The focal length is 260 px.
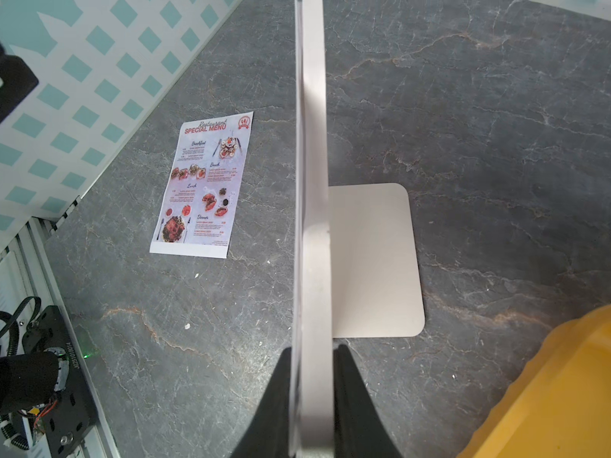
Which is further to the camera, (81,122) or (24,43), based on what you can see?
(81,122)

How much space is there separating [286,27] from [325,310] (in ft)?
1.575

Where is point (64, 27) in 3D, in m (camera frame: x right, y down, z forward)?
(-0.380, -0.297, 0.409)

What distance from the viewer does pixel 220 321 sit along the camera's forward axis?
0.325 metres

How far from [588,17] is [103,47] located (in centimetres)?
69.3

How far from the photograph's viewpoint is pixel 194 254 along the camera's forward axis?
0.365m

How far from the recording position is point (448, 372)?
0.760 ft

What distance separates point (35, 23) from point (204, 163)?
310mm

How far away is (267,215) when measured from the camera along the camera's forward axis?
34.0cm

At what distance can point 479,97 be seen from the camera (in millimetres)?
282

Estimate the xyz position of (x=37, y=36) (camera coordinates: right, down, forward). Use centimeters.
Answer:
(-40.7, -27.4, 39.6)

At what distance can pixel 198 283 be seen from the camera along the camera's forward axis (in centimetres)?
35.1

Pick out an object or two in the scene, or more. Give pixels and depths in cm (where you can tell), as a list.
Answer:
- yellow plastic tray [605, 389]: 19.1 cm
- white plastic menu holder [313, 158]

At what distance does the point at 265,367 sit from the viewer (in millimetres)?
292

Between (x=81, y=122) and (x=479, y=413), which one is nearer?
(x=479, y=413)

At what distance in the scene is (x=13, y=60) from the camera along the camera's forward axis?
0.158 metres

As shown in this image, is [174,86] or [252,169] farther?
[174,86]

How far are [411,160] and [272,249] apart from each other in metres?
0.194
